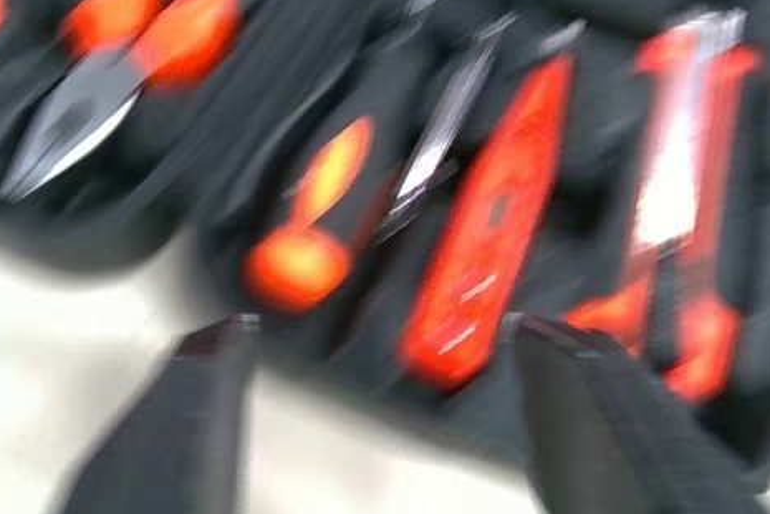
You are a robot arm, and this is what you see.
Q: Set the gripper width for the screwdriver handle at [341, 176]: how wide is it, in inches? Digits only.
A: 1.0
